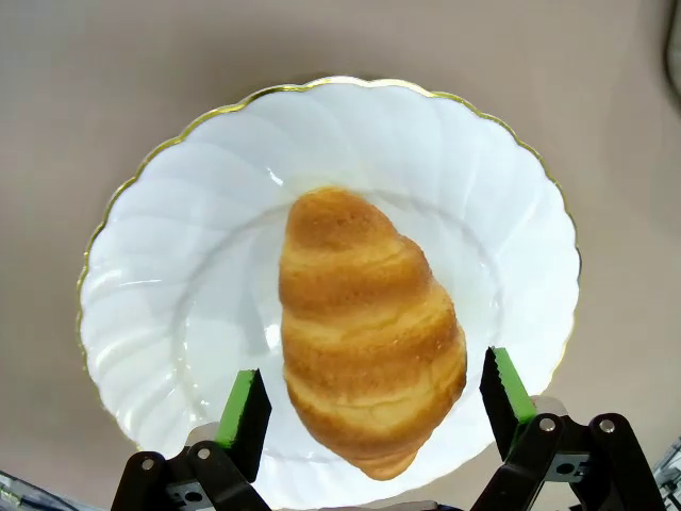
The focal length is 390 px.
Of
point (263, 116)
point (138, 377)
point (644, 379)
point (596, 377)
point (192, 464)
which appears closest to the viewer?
point (192, 464)

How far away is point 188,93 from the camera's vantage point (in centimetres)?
11.2

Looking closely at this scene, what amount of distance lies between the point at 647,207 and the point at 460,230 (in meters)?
0.131

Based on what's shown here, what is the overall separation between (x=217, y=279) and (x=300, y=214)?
44 millimetres

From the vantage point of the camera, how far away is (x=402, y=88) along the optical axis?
110mm

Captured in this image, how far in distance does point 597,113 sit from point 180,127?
172 mm

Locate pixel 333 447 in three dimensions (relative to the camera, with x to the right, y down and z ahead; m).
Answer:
(-0.003, 0.069, 0.132)

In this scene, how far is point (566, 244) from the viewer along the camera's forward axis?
0.147 meters

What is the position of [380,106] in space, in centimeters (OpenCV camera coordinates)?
(1.2, -4.8, 11.3)

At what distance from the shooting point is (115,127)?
11.1 centimetres

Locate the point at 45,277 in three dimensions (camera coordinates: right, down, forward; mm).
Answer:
(-124, 7, 128)

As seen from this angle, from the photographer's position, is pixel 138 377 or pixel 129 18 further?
pixel 138 377

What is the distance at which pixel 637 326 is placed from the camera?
0.210 metres

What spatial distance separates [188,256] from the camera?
12.6 cm

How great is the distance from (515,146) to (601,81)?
0.222ft

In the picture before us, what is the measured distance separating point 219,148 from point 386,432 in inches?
4.21

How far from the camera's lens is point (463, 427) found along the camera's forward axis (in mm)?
194

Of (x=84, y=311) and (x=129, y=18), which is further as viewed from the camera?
(x=84, y=311)

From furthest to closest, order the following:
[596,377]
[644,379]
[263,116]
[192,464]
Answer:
[644,379] > [596,377] > [263,116] > [192,464]

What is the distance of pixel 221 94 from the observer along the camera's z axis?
4.50 inches

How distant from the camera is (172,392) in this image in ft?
0.494

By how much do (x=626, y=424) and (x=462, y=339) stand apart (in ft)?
0.230

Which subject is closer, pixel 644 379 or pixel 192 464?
pixel 192 464
